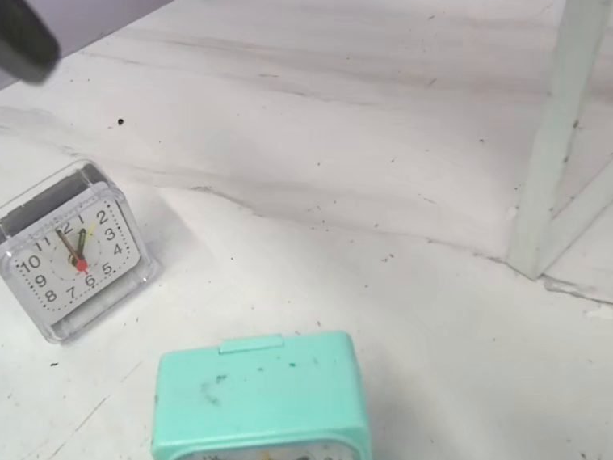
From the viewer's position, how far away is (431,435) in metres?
0.205

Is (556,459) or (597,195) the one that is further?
(597,195)

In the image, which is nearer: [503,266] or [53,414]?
[53,414]

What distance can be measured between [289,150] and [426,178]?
78mm

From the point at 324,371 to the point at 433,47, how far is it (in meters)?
0.270

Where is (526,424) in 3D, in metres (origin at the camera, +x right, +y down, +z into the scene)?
(0.074, 0.063, 0.206)

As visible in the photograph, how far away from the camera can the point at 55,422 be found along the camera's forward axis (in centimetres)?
21.6

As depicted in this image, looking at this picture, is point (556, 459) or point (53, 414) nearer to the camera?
point (556, 459)

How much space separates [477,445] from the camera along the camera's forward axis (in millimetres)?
202

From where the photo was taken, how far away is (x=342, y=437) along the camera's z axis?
0.481 feet

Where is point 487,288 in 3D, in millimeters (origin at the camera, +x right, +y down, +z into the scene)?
(73, 22, 244)

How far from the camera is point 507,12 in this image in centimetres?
38.5

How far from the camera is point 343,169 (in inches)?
11.86

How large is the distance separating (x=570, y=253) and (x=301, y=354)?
14.7cm

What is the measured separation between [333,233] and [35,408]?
0.510 ft

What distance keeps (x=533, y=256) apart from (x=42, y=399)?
0.697 ft

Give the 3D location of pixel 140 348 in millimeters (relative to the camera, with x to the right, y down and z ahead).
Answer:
(-76, 49, 238)

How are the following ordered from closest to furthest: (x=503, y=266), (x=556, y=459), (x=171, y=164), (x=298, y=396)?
(x=298, y=396), (x=556, y=459), (x=503, y=266), (x=171, y=164)

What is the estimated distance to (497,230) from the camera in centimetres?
26.4

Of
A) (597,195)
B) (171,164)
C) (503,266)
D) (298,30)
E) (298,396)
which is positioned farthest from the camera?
(298,30)

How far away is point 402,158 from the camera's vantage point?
30.2 cm

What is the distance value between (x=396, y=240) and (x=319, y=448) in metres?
0.134

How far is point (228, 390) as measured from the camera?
154mm
